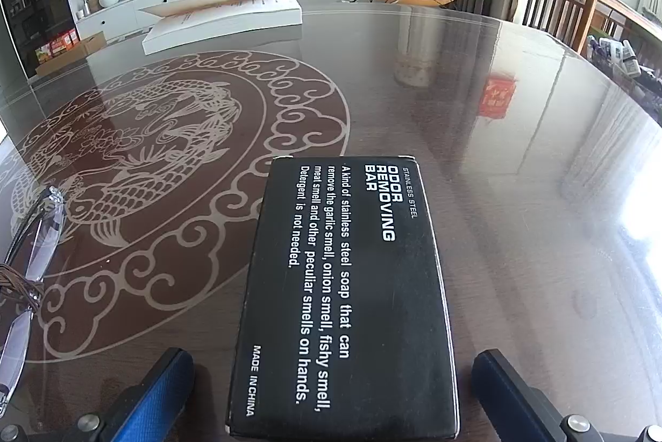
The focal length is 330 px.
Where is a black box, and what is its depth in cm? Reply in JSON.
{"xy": [344, 351], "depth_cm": 8.1}
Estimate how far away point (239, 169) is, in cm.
17.3
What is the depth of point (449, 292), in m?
0.130
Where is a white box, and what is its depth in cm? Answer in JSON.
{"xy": [275, 11], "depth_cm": 31.7}
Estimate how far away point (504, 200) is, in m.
0.161
